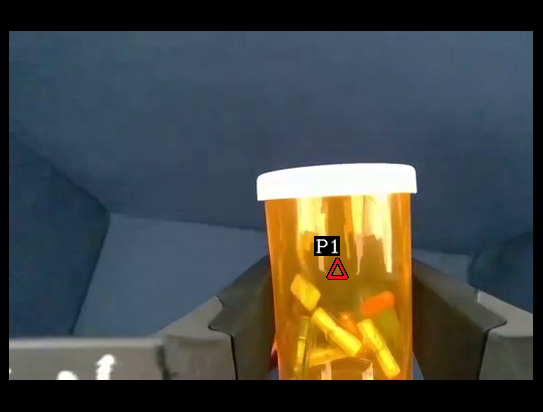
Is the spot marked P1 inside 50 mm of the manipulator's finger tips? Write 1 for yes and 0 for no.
1
